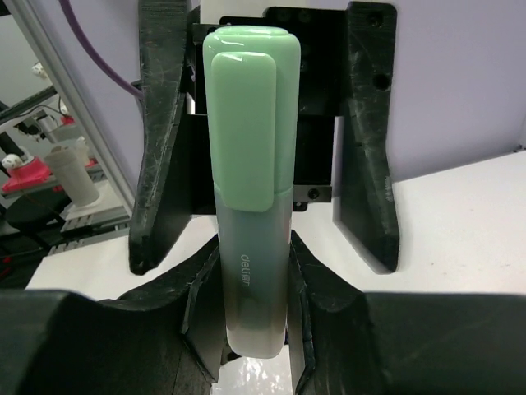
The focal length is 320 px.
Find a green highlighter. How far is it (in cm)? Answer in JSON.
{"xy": [251, 61], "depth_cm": 7.8}
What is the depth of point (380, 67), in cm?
14.2
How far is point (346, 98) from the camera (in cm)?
14.4
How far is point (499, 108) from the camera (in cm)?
79.5
